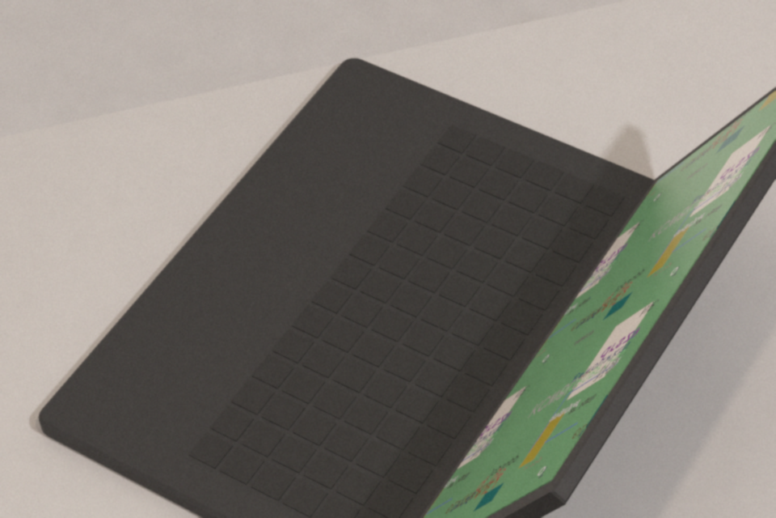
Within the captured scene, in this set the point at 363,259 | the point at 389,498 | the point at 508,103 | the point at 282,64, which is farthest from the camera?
the point at 282,64

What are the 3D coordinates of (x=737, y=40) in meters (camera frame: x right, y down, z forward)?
(0.210, -0.131, 1.201)

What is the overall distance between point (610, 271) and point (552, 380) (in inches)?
3.92

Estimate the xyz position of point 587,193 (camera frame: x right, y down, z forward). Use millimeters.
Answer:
(111, -37, 1111)

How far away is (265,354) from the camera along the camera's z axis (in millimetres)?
1048

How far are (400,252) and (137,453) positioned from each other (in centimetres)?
18.5

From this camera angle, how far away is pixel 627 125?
116.0cm

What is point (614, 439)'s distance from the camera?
102.0cm

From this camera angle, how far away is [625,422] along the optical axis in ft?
3.369

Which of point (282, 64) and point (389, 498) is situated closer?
point (389, 498)

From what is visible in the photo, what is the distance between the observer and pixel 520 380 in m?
1.017

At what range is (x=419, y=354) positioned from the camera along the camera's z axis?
104.5 cm

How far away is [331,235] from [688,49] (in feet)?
0.849

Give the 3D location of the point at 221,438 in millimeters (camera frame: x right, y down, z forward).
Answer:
(-84, 91, 1015)

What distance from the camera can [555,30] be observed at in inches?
47.74

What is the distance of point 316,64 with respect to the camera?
7.510 feet

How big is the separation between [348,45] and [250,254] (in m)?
1.239

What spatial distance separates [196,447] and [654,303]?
0.260 m

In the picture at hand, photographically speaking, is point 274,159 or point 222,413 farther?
point 274,159

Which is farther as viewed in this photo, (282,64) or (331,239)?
(282,64)

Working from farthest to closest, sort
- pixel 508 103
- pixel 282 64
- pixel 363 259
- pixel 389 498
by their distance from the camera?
pixel 282 64
pixel 508 103
pixel 363 259
pixel 389 498

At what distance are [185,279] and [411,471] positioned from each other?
176mm

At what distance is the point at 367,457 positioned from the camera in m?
1.003
